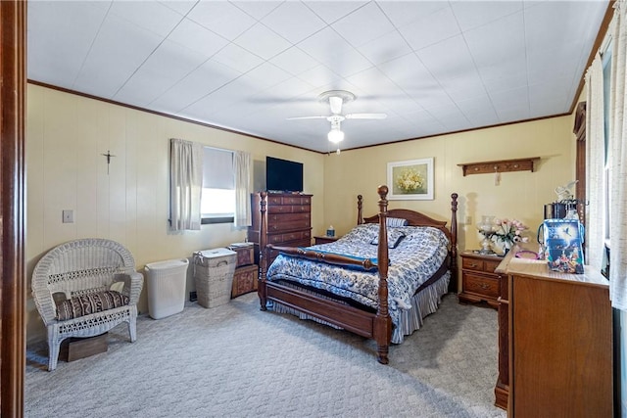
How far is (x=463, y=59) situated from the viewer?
2.23 m

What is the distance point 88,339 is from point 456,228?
4714 millimetres

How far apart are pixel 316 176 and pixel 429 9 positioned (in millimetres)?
4402

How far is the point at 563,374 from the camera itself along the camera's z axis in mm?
1456

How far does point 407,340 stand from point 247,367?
5.22ft

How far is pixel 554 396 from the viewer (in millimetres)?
1479

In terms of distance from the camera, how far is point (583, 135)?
2668 mm

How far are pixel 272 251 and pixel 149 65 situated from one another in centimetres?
251

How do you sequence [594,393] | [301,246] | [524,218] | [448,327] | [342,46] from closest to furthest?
[594,393] < [342,46] < [448,327] < [524,218] < [301,246]

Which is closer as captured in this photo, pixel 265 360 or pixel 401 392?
pixel 401 392

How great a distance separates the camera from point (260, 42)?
202 cm

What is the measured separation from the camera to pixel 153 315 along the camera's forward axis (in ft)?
10.8

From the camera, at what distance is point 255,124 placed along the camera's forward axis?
4051 mm

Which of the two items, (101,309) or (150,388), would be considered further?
(101,309)

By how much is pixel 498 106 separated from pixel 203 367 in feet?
13.7

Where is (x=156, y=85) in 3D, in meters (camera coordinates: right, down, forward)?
(-1.58, -1.24, 2.77)

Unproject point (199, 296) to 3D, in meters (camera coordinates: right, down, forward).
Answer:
(-1.57, 1.20, 3.79)

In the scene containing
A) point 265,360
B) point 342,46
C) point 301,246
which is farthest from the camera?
point 301,246

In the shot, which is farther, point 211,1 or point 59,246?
point 59,246

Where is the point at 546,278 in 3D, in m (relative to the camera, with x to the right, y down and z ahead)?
(1.27, 0.38, 1.50)

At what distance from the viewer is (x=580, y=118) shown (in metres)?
2.62

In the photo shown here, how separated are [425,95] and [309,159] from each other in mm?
3138

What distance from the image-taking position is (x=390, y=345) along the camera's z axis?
273cm
